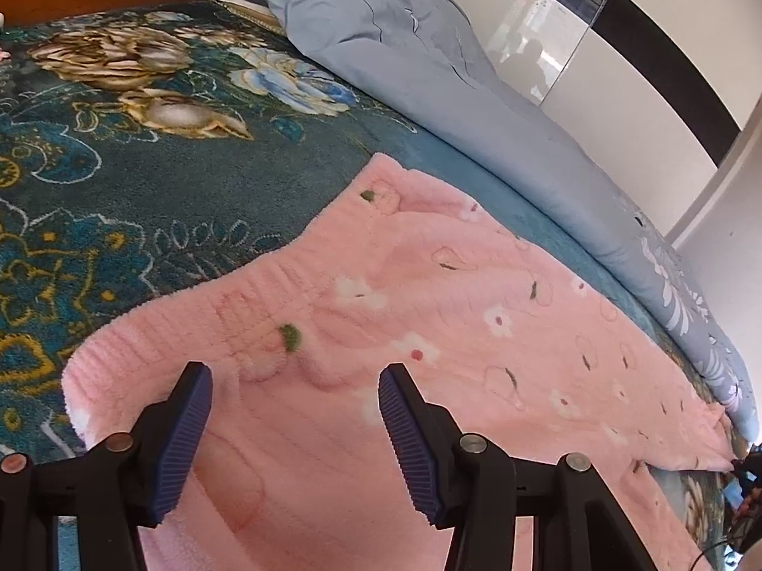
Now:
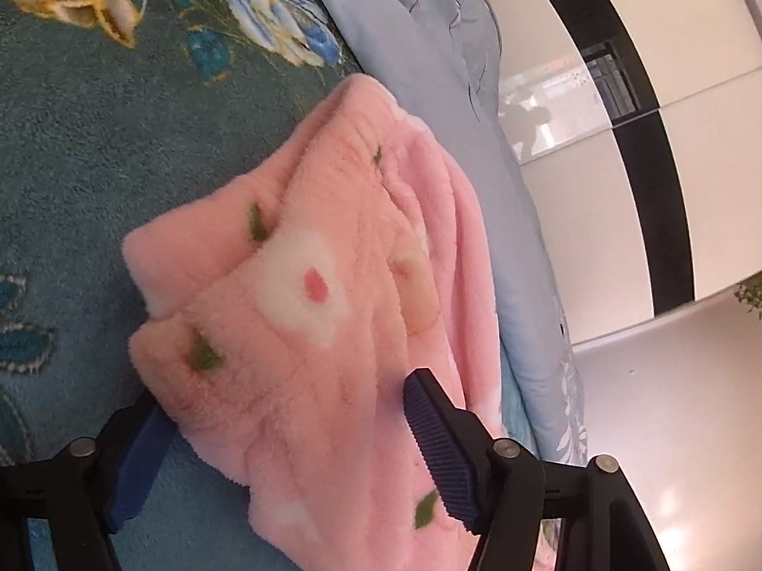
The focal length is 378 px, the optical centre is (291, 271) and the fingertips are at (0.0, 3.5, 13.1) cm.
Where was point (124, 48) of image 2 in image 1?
[250, 141]
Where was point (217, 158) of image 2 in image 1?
[327, 175]
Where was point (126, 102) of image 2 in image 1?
[272, 164]
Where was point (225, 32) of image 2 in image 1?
[288, 115]
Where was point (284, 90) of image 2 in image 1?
[337, 132]
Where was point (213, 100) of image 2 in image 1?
[308, 151]
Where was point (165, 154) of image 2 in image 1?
[304, 179]
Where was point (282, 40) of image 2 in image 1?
[317, 104]
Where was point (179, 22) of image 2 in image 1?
[263, 119]
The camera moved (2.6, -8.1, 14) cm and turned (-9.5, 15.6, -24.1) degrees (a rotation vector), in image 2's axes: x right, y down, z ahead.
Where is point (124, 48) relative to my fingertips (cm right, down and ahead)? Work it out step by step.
Match in image 1: (250, 141)
Lens distortion: too large to triangulate
Depth ≈ 14.6 cm
Right of the camera ≈ -8.1 cm
Down from the camera ≈ -10.8 cm
From the fingertips = (right, down, depth) - fingertips = (-8.1, -10.8, 14.6) - (0.0, 3.5, 13.1) = (-8.1, -14.3, 1.5) cm
Is that point where the fingertips would close? no
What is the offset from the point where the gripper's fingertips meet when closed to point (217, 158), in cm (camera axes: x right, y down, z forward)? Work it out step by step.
Match in image 1: (327, 175)
Lens distortion: too large to triangulate
Depth ≈ 17.2 cm
Right of the camera ≈ -3.5 cm
Down from the camera ≈ -5.4 cm
From the fingertips = (right, down, depth) - fingertips = (-3.5, -5.4, 17.2) - (0.0, 3.5, 13.1) = (-3.5, -8.9, 4.1) cm
Is that point where the fingertips would close? no
